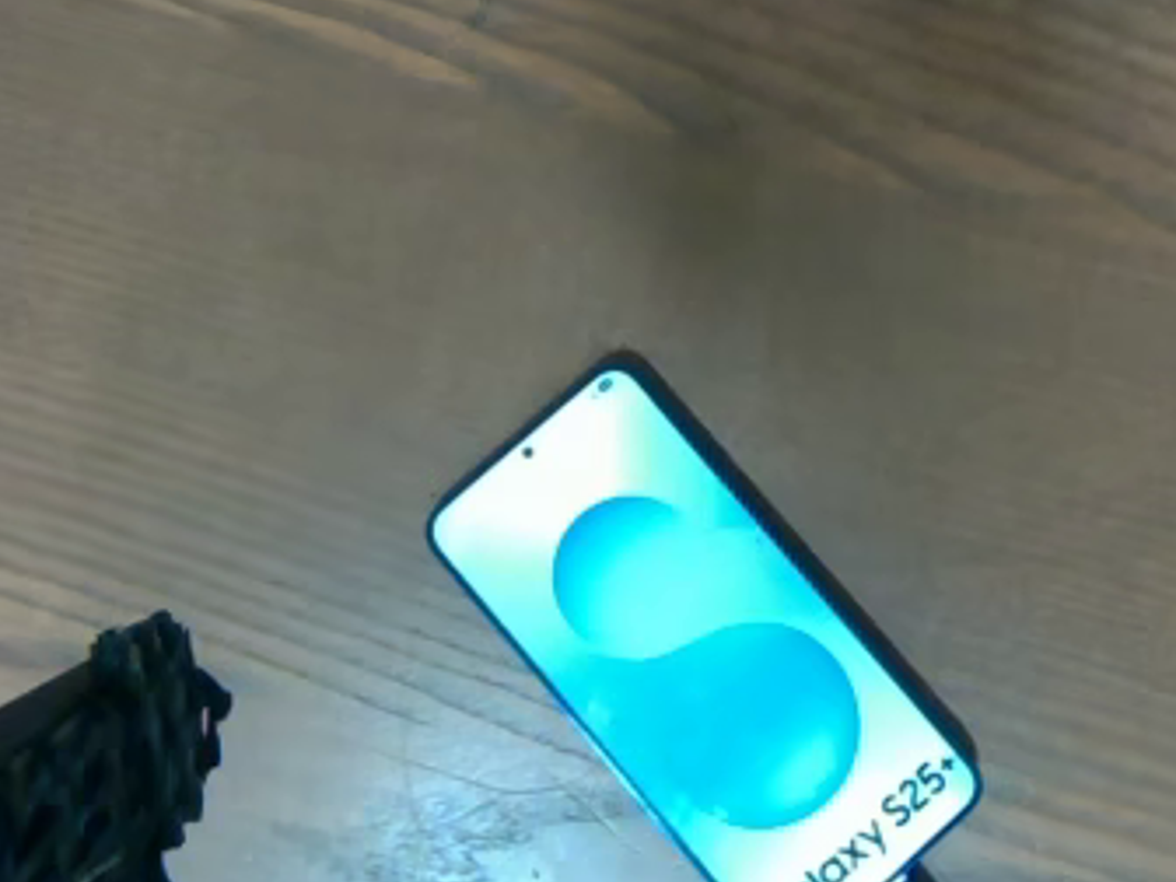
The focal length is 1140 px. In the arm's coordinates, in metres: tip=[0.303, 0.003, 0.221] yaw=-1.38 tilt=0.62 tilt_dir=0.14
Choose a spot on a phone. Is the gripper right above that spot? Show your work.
Phone: pixel (757, 715)
Going straight down, the gripper lands at: (674, 571)
Error right in the picture ≈ 0.023 m
Error up in the picture ≈ -0.038 m
Picture right, in the arm's axes = (cos(yaw), sin(yaw)) = (cos(-1.38), sin(-1.38)) = (0.190, -0.982)
Picture up, in the arm's axes = (-sin(yaw), cos(yaw)) = (0.982, 0.190)
Move = error right * picture right + error up * picture up = 0.023 * (0.190, -0.982) + (-0.038) * (0.982, 0.190) = (-0.033, -0.030) m
New position = tip + move = (0.303, 0.003) + (-0.033, -0.030) = (0.270, -0.027) m
Length of the move = sqrt((-0.033)^2 + (-0.030)^2) = 0.045 m
Lined up (within 0.02 m)? 0.045 >= 0.02, so no
